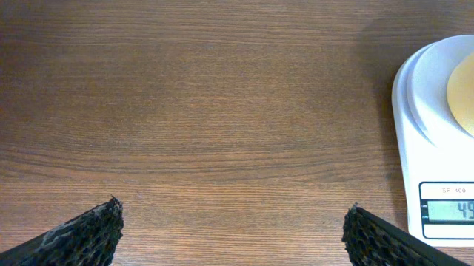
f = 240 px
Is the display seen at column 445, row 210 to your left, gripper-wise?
no
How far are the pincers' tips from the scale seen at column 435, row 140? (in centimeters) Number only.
25.0
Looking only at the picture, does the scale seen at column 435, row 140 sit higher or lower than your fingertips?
higher
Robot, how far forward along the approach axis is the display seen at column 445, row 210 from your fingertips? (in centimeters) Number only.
10.8
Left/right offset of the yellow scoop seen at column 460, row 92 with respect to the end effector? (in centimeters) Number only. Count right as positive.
+20.5
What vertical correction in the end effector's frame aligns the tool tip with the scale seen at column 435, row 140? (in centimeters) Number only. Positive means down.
+4.0
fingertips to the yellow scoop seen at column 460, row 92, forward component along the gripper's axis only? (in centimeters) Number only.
14.3
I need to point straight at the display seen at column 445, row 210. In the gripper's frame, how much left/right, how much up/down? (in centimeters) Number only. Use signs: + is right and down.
(+20.7, +10.0)
